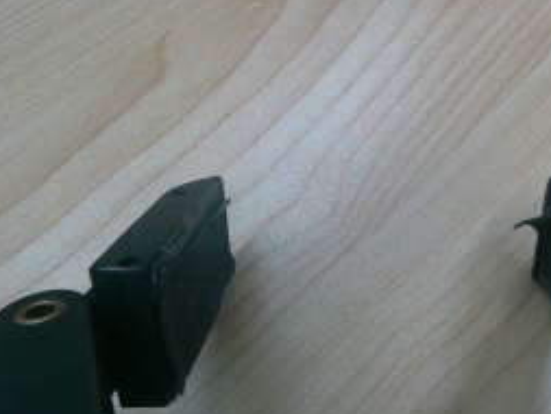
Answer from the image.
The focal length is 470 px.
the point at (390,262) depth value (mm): 104
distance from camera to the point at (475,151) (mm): 114
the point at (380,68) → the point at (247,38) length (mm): 40
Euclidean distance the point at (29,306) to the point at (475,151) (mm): 99
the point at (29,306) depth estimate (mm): 70
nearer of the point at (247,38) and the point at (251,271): point at (251,271)
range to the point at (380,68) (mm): 130
